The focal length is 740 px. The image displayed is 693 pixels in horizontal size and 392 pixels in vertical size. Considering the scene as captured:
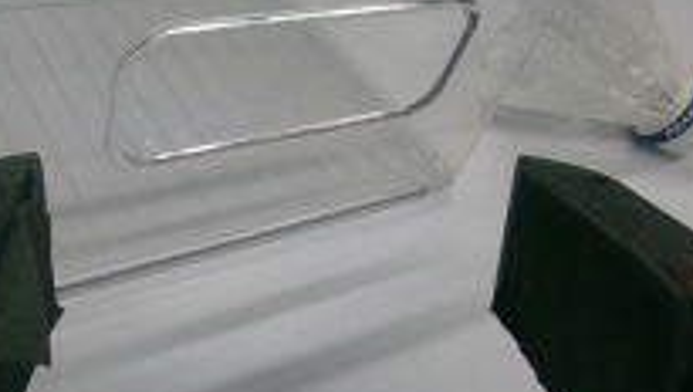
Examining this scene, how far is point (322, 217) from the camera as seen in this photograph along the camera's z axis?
206mm

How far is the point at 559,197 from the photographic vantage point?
0.10 meters

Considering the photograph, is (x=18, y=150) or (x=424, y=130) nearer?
(x=18, y=150)

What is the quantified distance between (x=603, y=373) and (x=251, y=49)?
0.607ft

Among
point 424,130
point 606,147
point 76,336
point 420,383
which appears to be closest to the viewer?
point 76,336

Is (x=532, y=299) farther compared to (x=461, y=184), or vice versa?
(x=461, y=184)

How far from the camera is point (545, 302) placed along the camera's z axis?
4.04 inches

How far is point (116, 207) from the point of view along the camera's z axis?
7.21 inches

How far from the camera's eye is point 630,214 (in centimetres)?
9.6

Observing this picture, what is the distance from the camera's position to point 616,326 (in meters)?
0.09

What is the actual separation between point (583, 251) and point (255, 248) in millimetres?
108

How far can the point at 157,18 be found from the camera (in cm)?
12.2

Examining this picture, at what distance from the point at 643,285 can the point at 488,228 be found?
14.2 cm

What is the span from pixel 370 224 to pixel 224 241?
0.147ft

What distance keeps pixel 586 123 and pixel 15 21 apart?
226 millimetres

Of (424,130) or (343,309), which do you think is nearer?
(343,309)

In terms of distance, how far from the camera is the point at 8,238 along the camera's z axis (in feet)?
0.28

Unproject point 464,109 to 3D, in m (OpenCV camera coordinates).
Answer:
(0.031, -0.023, 0.206)

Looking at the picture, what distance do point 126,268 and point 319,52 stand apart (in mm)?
121

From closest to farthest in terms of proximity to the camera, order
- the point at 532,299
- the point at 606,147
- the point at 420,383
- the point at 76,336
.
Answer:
1. the point at 532,299
2. the point at 76,336
3. the point at 420,383
4. the point at 606,147

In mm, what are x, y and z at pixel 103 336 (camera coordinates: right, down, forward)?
(-54, 31, 157)

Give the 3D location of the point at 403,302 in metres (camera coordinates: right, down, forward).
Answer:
(0.014, 0.028, 0.195)

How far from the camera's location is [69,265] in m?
0.17
